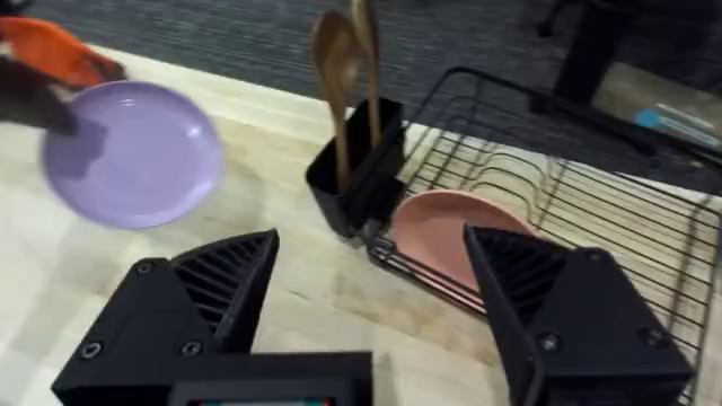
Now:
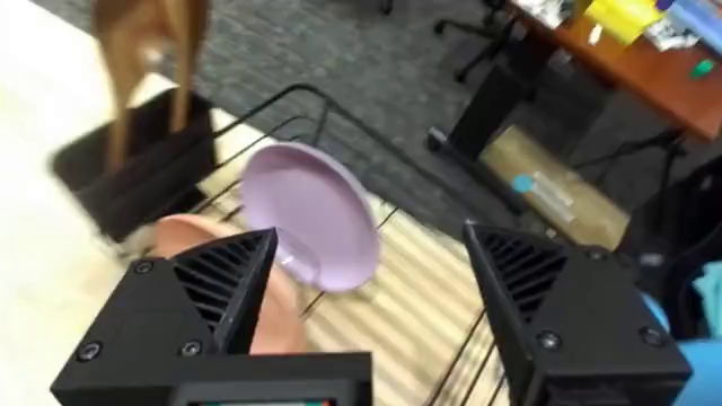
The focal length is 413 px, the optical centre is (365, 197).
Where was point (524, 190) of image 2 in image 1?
[651, 124]
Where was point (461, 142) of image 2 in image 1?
[569, 94]
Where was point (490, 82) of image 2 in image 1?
[589, 24]
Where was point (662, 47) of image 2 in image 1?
out of view
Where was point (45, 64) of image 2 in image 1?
[239, 117]
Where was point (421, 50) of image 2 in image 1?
[496, 17]
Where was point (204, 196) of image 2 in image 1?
[403, 185]
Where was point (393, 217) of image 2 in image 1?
[566, 166]
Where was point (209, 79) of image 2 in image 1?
hidden
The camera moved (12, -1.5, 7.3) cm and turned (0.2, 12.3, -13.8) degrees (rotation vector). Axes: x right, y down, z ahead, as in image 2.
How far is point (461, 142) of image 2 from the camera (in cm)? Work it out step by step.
Match in image 1: (569, 94)
Lens distortion: small
Corrected for the turn = (569, 94) rotated by (-0.2, -12.3, 13.8) degrees = (485, 141)
Parallax in x = 485 − 461 = 24 px
Pixels from centre = 485 − 365 = 120 px
Depth = (focal length × move right − pixels from centre × move ahead) ÷ parallax = (413 × 12 − 120 × 7.3) ÷ 24 = (4956 − 876) ÷ 24 = 4080 ÷ 24 = 170.0 cm
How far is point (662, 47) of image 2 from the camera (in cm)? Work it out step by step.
Match in image 1: out of view, so can't triangulate
Depth ≈ 128.1 cm
